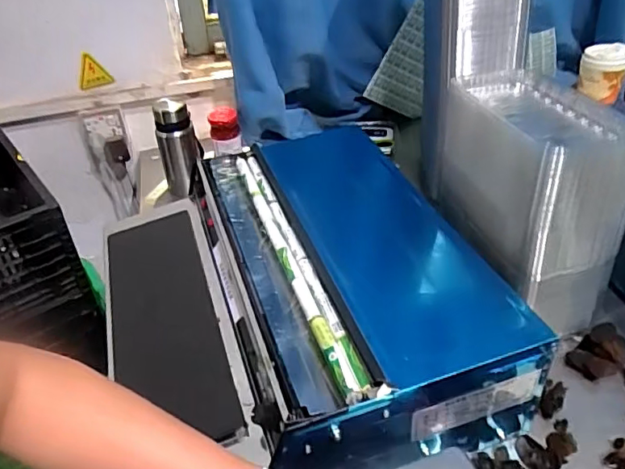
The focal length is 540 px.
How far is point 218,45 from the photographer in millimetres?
1177

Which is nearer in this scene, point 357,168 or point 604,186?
point 604,186

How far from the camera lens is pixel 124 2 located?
1166 mm

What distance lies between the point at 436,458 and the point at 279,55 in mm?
857

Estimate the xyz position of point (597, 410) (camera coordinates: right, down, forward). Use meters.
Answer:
(0.331, 0.203, 0.648)

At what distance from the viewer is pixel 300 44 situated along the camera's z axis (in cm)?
109.4

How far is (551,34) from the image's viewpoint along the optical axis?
123.2 cm

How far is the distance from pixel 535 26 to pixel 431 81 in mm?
252

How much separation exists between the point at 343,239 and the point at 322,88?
1.639ft

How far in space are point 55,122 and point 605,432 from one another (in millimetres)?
1125

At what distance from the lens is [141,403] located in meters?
0.41

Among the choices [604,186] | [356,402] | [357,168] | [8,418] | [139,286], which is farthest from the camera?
[139,286]

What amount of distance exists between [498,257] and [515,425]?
0.19 m

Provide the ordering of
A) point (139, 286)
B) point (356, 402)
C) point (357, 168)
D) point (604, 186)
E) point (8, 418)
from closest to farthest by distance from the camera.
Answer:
point (8, 418) → point (356, 402) → point (604, 186) → point (357, 168) → point (139, 286)

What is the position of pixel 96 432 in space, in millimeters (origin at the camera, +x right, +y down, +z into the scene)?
(-152, 138, 380)

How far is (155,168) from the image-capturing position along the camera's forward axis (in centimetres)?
122.0

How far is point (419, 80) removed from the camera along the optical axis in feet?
3.96

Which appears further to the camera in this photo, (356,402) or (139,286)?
(139,286)

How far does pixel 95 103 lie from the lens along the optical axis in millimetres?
1127

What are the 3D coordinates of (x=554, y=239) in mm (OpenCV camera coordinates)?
(276, 5, 627)

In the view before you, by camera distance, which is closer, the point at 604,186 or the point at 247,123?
the point at 604,186

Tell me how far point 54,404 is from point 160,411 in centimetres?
7.9

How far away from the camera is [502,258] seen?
2.178 feet
